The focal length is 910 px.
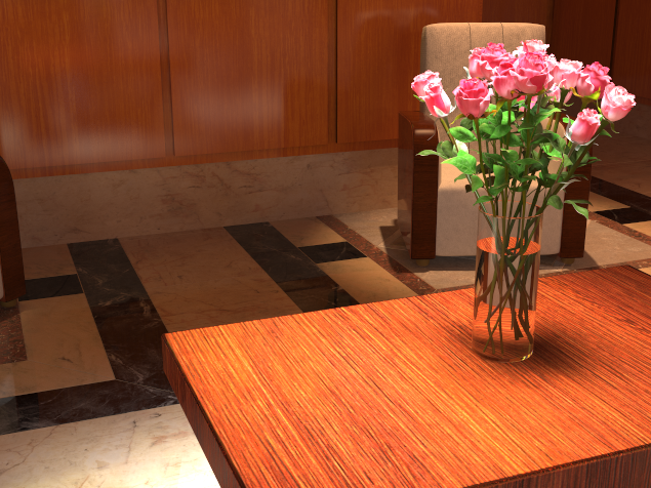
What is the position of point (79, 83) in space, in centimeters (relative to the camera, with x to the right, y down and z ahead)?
(-106, -69, 393)

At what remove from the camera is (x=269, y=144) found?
14.2 feet

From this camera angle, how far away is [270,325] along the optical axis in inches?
74.4

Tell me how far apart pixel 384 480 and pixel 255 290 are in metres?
2.27

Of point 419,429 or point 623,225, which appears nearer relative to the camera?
point 419,429

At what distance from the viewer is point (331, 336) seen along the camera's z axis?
184 centimetres

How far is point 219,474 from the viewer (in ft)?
4.79

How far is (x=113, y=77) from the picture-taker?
156 inches

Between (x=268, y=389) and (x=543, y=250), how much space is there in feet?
7.94

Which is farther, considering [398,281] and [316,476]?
[398,281]

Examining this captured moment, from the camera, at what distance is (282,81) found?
4252 mm

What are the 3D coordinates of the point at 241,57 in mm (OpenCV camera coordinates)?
(-384, -849, 4151)

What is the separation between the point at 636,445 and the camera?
4.69 feet

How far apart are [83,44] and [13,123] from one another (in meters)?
0.45

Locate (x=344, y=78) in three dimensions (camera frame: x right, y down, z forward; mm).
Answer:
(94, -795, 4361)

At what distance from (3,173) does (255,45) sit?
138cm

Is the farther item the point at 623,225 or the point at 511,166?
the point at 623,225

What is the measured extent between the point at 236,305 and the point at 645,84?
4.05 meters

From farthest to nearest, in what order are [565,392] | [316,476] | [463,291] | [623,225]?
[623,225], [463,291], [565,392], [316,476]

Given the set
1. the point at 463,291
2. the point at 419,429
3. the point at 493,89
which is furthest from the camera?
the point at 493,89

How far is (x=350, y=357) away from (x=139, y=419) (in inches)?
42.1

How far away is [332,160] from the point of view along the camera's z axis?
14.8 ft

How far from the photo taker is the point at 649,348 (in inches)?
70.0
